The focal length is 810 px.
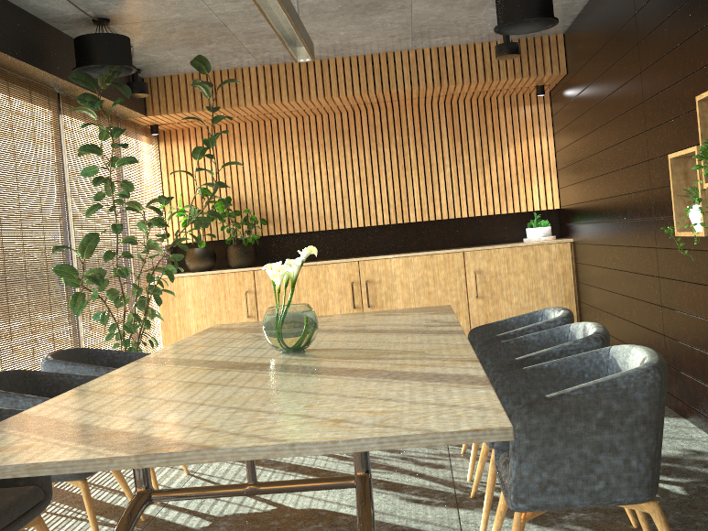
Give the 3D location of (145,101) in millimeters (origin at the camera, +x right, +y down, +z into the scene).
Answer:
(-2327, -1833, 9035)

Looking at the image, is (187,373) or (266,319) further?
(266,319)

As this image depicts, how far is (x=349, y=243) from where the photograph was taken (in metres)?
10.3

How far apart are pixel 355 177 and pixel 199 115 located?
2037 millimetres

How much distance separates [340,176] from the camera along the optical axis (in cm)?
1023

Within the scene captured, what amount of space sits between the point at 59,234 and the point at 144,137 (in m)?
2.84

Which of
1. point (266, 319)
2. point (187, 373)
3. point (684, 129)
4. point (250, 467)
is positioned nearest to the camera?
point (250, 467)

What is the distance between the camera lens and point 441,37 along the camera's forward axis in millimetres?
8367

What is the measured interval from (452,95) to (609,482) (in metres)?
7.19

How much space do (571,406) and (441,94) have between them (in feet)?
22.3

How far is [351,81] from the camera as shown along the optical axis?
8836 millimetres

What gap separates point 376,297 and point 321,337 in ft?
15.3

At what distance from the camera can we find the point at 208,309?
9.59 metres

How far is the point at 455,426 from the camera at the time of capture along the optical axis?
2.32 m

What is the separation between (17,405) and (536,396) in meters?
2.51

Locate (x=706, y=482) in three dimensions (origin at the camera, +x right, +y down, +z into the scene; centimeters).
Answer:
(191, 117, 442)

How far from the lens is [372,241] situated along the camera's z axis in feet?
33.6

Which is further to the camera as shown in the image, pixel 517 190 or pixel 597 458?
pixel 517 190

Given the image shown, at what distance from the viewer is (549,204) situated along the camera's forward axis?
9.85 meters

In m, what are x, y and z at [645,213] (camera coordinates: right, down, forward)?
(2.26, -0.40, 6.27)

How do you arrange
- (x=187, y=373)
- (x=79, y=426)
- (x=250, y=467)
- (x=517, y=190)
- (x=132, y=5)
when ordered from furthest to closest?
1. (x=517, y=190)
2. (x=132, y=5)
3. (x=187, y=373)
4. (x=250, y=467)
5. (x=79, y=426)

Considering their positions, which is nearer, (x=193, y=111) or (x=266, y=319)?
(x=266, y=319)

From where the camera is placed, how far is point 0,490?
367 centimetres
